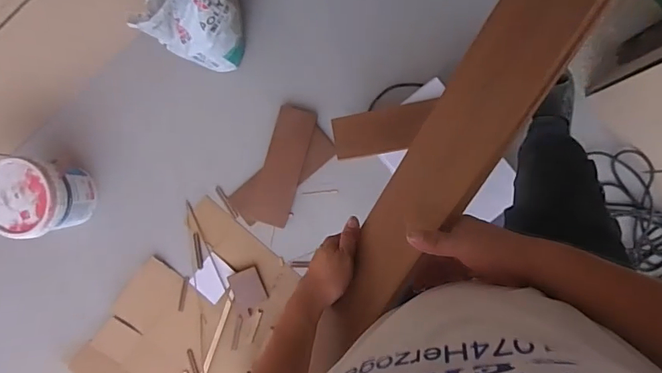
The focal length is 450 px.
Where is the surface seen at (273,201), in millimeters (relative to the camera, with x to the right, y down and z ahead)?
(-197, 55, 1551)

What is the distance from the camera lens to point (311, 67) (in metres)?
1.567

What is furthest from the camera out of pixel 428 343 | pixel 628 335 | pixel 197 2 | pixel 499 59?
pixel 197 2

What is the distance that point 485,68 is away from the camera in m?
0.474

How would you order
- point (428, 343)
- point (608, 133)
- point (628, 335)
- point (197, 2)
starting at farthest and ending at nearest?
1. point (608, 133)
2. point (197, 2)
3. point (628, 335)
4. point (428, 343)

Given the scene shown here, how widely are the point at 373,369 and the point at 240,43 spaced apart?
4.566 feet

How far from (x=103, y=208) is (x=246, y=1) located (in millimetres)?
893

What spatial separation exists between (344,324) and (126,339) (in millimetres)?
1335

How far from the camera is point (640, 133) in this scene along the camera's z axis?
1358 mm

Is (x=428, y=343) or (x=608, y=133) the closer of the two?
(x=428, y=343)

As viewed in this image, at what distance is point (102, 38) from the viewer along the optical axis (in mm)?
1454

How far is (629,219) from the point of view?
1.404 meters

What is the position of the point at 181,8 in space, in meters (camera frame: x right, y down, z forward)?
(-0.424, -0.502, 1.312)

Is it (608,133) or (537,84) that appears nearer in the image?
(537,84)

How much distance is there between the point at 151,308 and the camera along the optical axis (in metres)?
1.611

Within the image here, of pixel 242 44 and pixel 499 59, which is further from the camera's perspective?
pixel 242 44

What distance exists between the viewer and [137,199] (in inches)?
64.37

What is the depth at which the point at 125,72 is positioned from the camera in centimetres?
154.0

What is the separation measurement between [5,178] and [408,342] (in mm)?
1583

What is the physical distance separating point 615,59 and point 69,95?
5.729 ft

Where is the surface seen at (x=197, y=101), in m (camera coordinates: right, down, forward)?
(-0.460, -0.290, 1.581)

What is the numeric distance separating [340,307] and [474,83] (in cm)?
33.5

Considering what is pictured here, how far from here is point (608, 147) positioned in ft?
4.603
